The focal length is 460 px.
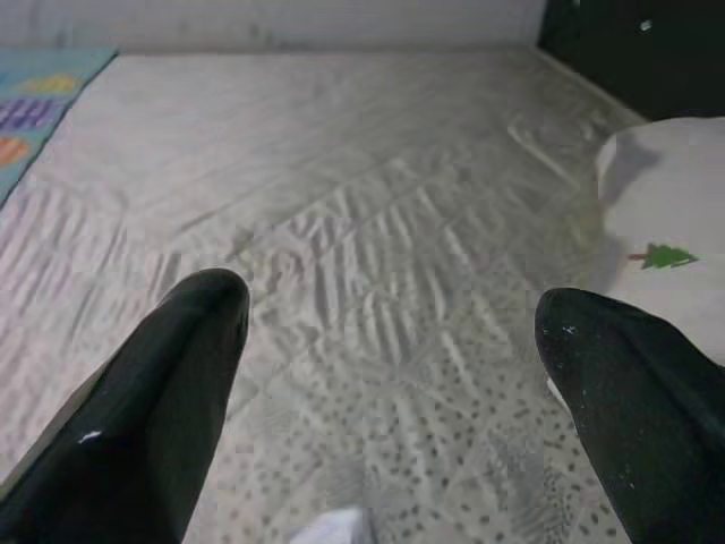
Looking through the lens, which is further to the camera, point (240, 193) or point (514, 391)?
point (240, 193)

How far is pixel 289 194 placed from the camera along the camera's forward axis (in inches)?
28.74

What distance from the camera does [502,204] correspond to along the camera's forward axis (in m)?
0.74

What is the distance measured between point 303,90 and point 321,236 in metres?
0.55

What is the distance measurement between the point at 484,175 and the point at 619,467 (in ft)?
2.54

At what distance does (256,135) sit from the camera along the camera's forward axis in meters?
0.88

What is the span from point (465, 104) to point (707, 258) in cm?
70.6

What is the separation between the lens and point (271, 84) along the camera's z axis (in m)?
1.06

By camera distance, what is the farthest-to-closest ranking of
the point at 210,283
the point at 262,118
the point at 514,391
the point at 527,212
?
the point at 262,118
the point at 527,212
the point at 514,391
the point at 210,283

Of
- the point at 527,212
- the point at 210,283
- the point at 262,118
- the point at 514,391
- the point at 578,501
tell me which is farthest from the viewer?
the point at 262,118

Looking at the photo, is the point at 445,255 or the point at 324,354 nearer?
the point at 324,354

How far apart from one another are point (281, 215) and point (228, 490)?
15.80 inches

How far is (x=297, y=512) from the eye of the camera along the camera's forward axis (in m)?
0.38

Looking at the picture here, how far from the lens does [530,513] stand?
38.5cm

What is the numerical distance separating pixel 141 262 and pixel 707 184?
26.85 inches

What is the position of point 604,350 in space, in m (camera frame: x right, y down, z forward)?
(0.039, 0.012, 0.076)

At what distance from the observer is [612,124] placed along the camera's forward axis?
3.236 ft

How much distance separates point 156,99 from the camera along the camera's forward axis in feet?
3.23

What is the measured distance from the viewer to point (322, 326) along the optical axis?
1.728 feet

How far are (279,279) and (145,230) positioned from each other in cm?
22.4

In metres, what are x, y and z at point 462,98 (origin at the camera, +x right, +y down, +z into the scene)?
(0.217, -0.406, 1.054)

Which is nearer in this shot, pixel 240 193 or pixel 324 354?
pixel 324 354

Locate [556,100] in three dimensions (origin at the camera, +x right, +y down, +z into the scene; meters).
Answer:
(0.438, -0.406, 1.067)
